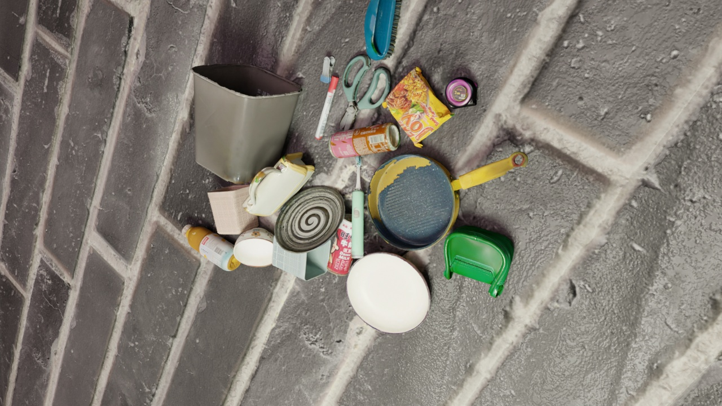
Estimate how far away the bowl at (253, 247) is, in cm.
128.2
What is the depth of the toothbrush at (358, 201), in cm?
111.1
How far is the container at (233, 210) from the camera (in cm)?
130.0
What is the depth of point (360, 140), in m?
1.06
